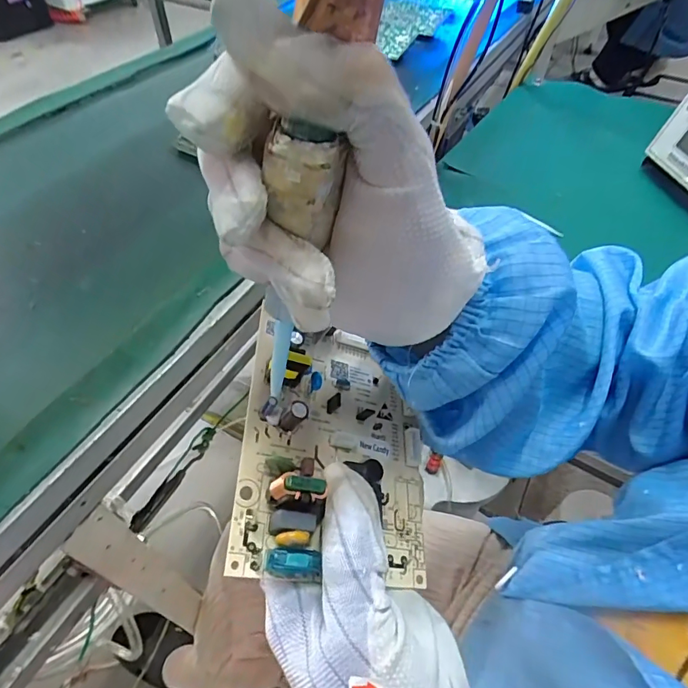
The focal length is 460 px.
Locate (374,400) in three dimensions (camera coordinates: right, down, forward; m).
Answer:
(0.018, 0.032, 0.263)

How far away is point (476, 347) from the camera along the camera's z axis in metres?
0.192

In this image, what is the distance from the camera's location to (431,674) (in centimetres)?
17.2

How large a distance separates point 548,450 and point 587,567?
0.064 m

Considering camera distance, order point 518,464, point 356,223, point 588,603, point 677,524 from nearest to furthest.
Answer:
point 356,223 → point 677,524 → point 588,603 → point 518,464

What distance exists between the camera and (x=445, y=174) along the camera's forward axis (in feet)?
2.088

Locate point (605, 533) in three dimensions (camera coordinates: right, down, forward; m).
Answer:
(0.139, 0.100, 0.243)

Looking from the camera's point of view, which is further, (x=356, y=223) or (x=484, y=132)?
(x=484, y=132)

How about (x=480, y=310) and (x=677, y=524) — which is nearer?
(x=480, y=310)

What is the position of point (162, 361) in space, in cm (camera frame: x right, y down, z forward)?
(-14.6, 1.4, 37.0)

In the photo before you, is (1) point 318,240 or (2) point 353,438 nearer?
(1) point 318,240

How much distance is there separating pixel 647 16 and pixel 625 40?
0.177m

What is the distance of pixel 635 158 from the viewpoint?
0.845 metres

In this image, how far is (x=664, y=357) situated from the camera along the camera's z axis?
0.815 feet

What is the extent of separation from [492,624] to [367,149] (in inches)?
13.22

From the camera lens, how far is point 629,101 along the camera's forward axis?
0.839 meters

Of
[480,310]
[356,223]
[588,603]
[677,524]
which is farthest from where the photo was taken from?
[588,603]

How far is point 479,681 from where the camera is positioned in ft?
1.011

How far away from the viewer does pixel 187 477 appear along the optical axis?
23.97 inches

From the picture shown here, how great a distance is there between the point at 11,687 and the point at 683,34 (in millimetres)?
2951

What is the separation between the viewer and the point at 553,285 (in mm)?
181

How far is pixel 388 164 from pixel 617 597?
0.760 ft

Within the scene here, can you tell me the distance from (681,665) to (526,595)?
0.087 meters
